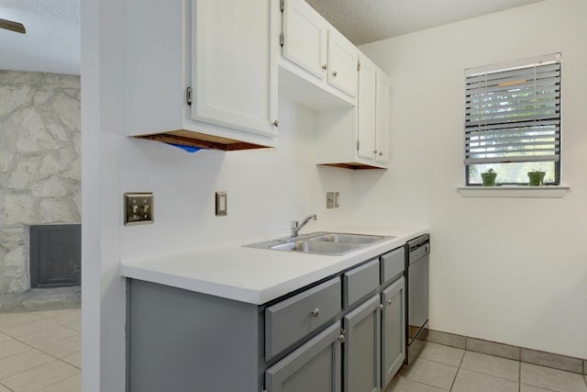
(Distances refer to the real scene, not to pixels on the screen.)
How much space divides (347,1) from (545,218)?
1.99 meters

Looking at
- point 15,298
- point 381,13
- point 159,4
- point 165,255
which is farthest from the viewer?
point 15,298

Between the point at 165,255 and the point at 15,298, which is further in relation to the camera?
the point at 15,298

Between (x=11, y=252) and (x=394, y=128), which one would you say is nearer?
(x=394, y=128)

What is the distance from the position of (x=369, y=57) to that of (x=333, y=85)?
1169 millimetres

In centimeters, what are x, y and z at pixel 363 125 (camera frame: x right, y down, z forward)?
(50, -51, 258)

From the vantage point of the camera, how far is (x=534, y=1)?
2482 mm

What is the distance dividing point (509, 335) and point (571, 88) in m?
1.75

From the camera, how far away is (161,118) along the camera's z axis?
1.25m

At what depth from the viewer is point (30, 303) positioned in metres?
3.52

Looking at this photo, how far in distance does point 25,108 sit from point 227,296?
3.90 meters

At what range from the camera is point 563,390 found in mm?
2152

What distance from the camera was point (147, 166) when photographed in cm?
146

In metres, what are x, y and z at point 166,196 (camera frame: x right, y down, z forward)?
(-0.54, 0.00, 1.53)

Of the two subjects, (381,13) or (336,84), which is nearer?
(336,84)

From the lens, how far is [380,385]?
1878 mm

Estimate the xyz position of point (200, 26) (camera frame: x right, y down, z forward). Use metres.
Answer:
(-0.32, -0.59, 1.25)

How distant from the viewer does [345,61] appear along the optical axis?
231 centimetres

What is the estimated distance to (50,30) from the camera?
2900mm

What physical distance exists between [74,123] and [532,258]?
14.6 feet

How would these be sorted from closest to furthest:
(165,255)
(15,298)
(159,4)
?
(159,4) < (165,255) < (15,298)

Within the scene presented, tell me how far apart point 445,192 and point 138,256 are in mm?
2279

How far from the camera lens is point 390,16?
265cm
